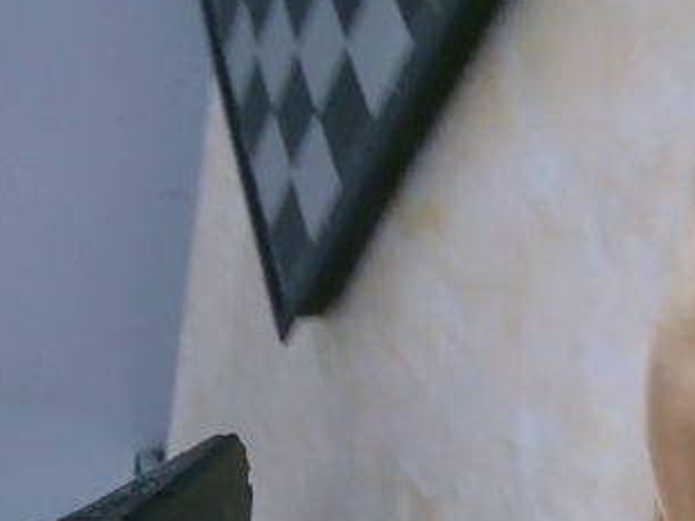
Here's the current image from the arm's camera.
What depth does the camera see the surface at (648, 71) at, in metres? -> It's roughly 0.241 m from the lens.
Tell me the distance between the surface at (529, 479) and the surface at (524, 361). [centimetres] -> Roughly 3.6 cm in a straight line.
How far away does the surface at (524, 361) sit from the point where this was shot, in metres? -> It's 0.292 m away.
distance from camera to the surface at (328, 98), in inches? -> About 14.9 in.
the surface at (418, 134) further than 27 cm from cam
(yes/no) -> Yes.
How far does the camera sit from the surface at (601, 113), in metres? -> I'd estimate 0.259 m.
